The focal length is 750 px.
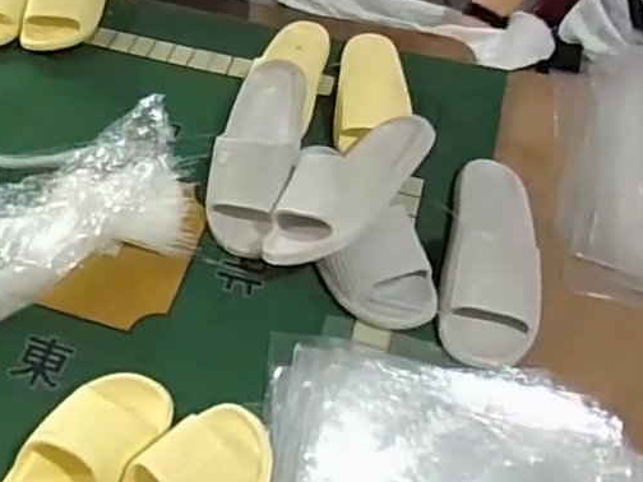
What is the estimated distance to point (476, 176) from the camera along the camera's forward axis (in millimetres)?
897

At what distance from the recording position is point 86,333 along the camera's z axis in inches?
31.49

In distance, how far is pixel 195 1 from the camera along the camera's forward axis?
1.311 m

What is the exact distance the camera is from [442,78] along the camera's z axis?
1.056 m

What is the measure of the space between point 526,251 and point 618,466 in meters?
0.225

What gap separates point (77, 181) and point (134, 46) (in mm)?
320

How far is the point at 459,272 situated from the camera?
818mm

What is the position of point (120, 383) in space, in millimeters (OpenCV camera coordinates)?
(-201, 140, 741)

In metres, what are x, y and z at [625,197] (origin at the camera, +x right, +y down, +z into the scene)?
(0.349, -0.054, 0.919)

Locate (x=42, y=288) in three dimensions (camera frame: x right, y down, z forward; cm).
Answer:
(-30.2, 5.1, 78.9)

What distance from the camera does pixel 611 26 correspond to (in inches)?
47.66

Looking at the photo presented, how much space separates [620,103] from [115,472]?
29.76 inches

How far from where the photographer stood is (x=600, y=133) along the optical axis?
982 millimetres

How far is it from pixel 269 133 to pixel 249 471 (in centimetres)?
38.4

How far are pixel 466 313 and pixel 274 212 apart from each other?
0.229m

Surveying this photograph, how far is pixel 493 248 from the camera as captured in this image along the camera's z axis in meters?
0.823

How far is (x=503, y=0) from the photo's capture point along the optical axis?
1.159 meters

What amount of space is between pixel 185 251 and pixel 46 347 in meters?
0.183
